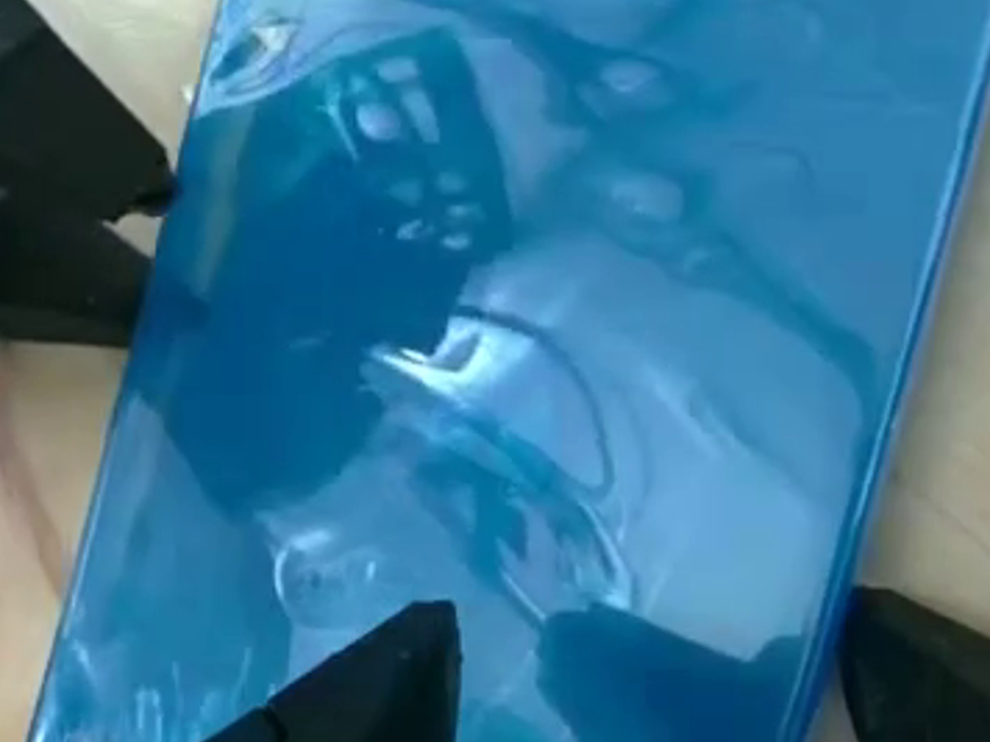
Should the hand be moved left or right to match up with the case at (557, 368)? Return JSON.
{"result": "left"}
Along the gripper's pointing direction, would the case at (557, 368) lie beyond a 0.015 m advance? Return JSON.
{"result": true}
